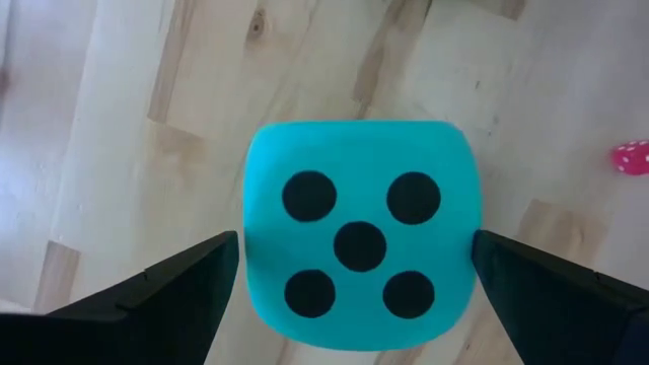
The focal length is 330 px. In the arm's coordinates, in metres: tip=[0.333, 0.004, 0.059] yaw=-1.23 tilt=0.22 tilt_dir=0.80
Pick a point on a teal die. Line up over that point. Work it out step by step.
Teal die: pixel (360, 248)
Where the gripper would land: (357, 242)
Offset right in the picture ≈ 0.001 m
Offset up in the picture ≈ 0.001 m
Picture right, in the arm's axes = (cos(yaw), sin(yaw)) = (cos(-1.23), sin(-1.23)) = (0.334, -0.942)
Picture up, in the arm's axes = (-sin(yaw), cos(yaw)) = (0.942, 0.334)
Move = offset right * picture right + offset up * picture up = 0.001 * (0.334, -0.942) + 0.001 * (0.942, 0.334) = (0.001, -0.001) m
Goal = tip + move = (0.333, 0.004) + (0.001, -0.001) = (0.334, 0.003) m
Distance to move = sqrt(0.001^2 + (-0.001)^2) = 0.001 m
Lined up before moving (within 0.02 m)? 0.001 < 0.02, so yes
